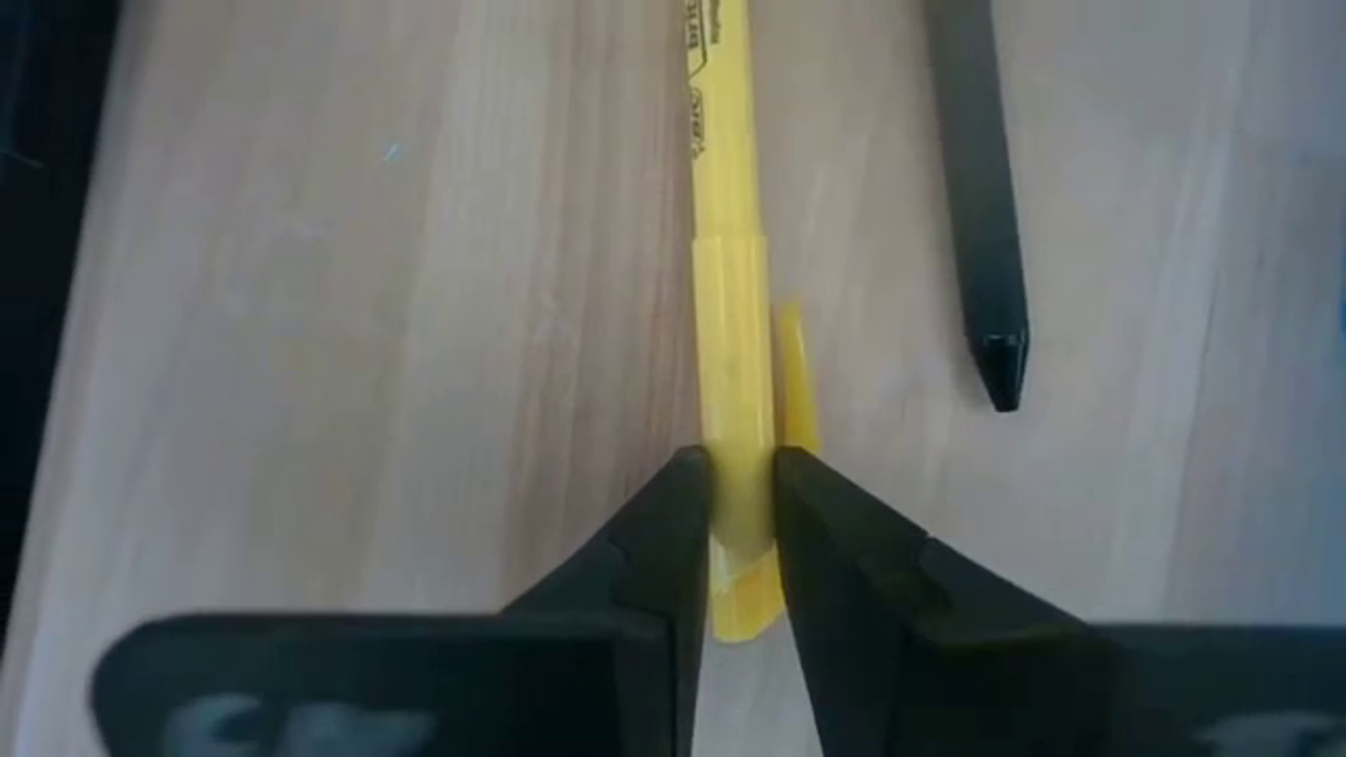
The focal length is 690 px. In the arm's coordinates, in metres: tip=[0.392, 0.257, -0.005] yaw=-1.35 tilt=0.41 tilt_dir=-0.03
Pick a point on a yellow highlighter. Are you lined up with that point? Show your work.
Yellow highlighter: pixel (724, 251)
Spot straight below the gripper: (731, 494)
Gap right in the image ≈ -0.003 m
Gap up in the image ≈ 0.037 m
Image right, in the arm's axes = (cos(yaw), sin(yaw)) = (cos(-1.35), sin(-1.35)) = (0.219, -0.976)
Image up, in the arm's axes = (-sin(yaw), cos(yaw)) = (0.976, 0.219)
Move = gap right × image right + gap up × image up = -0.003 × (0.219, -0.976) + 0.037 × (0.976, 0.219) = (0.035, 0.011) m
Goal = tip + move = (0.392, 0.257) + (0.035, 0.011) = (0.427, 0.268) m
Distance to move = √(0.035² + 0.011²) = 0.037 m
Lined up (within 0.02 m)? 0.037 ≥ 0.02, so no
